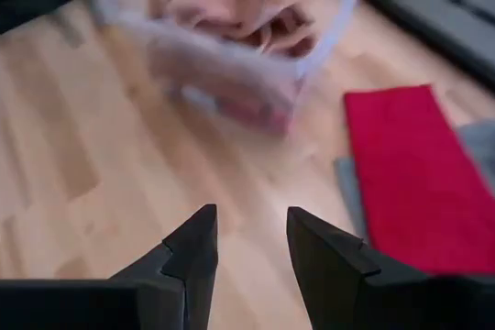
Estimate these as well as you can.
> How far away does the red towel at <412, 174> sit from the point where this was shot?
33.3 cm or so.
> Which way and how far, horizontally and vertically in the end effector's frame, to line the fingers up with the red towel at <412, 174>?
It's 20.2 cm right and 6.8 cm down in the gripper's frame.
